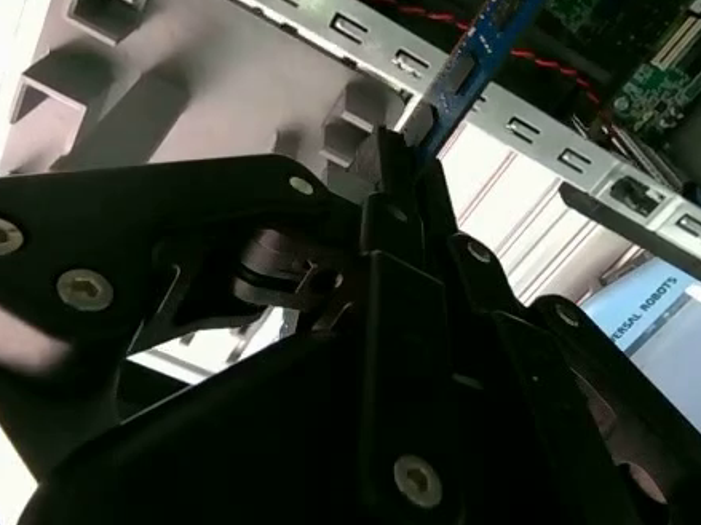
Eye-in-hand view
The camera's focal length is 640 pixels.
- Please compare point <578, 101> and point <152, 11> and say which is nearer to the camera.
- point <578, 101>
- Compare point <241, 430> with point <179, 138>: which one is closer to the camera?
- point <241, 430>
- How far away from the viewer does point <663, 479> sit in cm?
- 10 centimetres
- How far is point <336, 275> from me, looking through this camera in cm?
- 12 centimetres
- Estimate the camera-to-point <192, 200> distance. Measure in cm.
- 10 centimetres
